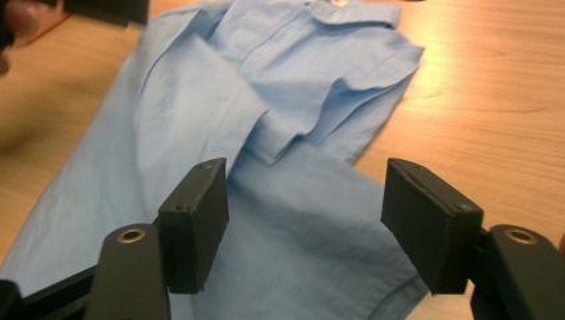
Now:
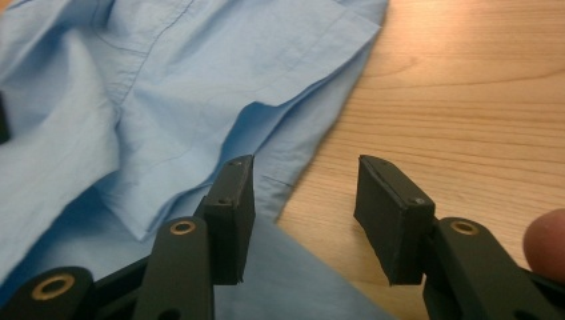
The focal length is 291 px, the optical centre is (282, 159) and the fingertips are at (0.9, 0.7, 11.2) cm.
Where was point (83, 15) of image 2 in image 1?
[199, 27]
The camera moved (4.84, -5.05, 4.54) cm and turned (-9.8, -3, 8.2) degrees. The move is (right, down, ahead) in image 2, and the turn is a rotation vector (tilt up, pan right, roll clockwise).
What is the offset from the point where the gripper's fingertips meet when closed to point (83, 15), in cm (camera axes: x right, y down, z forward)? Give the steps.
Match in image 1: (199, 27)
Lens distortion: small
With the camera's turn undone = (199, 27) rotated by (9.8, 3, -8.2) degrees = (185, -22)
Disparity in x = 185 - 83 = 102 px
Pixels from centre = 185 - 282 = -97 px
Depth = (focal length * move right - pixels from centre * move ahead) / disparity = (291 * 4.84 - (-97) * 4.54) / 102 = (1408.44 - (-440.38)) / 102 = 1848.82 / 102 = 18.1 cm
Right of the camera ≈ -12.5 cm
Down from the camera ≈ -9.1 cm
Offset = (right, down, depth) - fingertips = (-12.5, -9.1, 18.1) - (0.9, 0.7, 11.2) = (-13.4, -9.8, 6.9) cm
Would closing now pinch that exact spot? no
